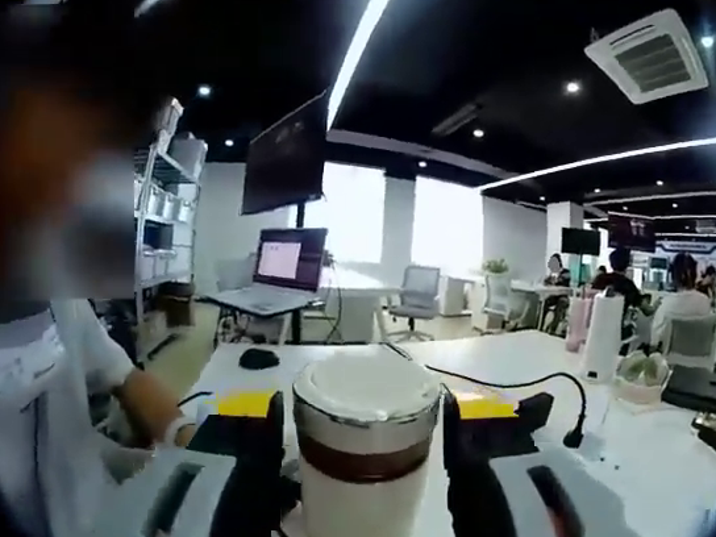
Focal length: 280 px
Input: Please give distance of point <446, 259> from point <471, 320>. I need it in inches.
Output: 58.1 inches
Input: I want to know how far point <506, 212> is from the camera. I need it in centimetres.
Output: 490.1 centimetres
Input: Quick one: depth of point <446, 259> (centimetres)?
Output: 494.4 centimetres
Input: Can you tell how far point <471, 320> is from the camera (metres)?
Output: 3.792 metres
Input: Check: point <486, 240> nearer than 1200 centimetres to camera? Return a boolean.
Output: True
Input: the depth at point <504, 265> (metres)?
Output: 3.637 metres
